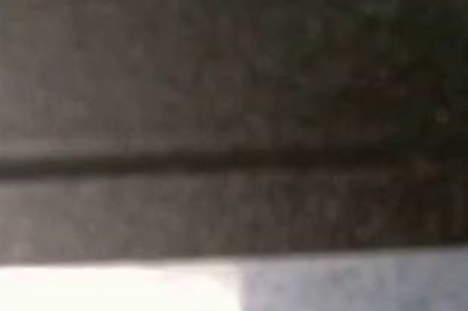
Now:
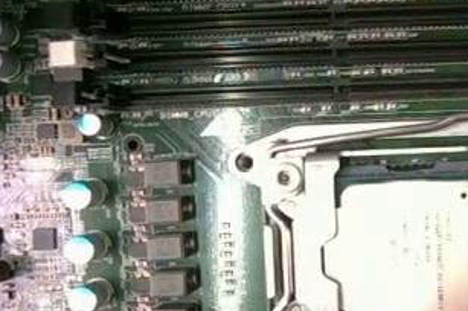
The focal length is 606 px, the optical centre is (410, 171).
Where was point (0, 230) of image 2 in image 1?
out of view
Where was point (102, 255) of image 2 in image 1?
out of view
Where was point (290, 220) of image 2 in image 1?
out of view
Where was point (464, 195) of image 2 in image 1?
out of view
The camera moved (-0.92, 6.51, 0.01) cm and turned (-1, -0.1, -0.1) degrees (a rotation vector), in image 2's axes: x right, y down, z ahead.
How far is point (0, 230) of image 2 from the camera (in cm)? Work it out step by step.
Match in image 1: out of view, so can't triangulate
Depth ≈ 17.2 cm
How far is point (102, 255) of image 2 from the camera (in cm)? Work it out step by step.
Match in image 1: out of view, so can't triangulate
Depth ≈ 17.0 cm
